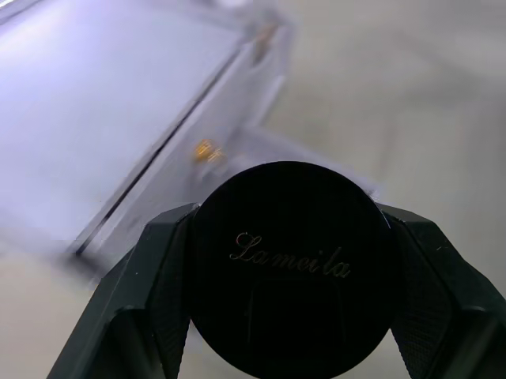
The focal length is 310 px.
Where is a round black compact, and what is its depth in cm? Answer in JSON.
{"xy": [296, 275], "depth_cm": 7.4}
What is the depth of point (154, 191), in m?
0.15
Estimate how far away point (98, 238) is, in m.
0.12
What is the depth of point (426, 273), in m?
0.06
